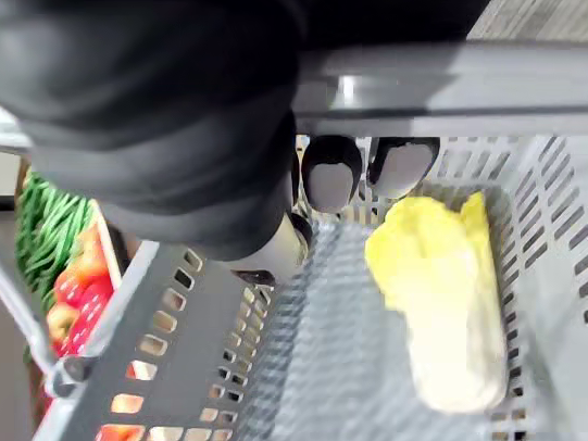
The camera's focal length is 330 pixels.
How far apart are the surface at <255, 188> and the surface at <224, 39> in real space, point to point? [cm] 2.8cm
Is the surface at <255, 188> nearer the camera than the surface at <121, 383> is? True or false? true
Please verify whether the lens is less than 8.9cm from the surface at <224, 39>. True or false? true
